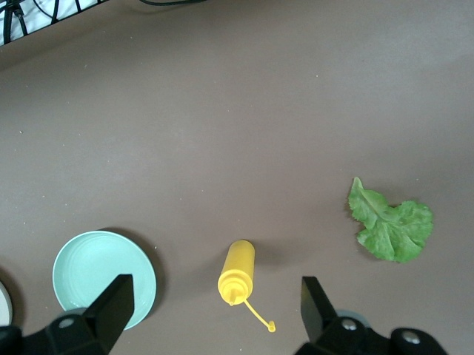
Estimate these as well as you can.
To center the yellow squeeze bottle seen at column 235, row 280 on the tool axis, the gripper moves 1 cm right and 10 cm down.
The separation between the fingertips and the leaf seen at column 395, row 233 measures 43 cm.
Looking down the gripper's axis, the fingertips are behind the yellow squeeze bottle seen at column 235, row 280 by 20 cm.
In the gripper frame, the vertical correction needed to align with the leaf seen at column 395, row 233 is 7 cm down.
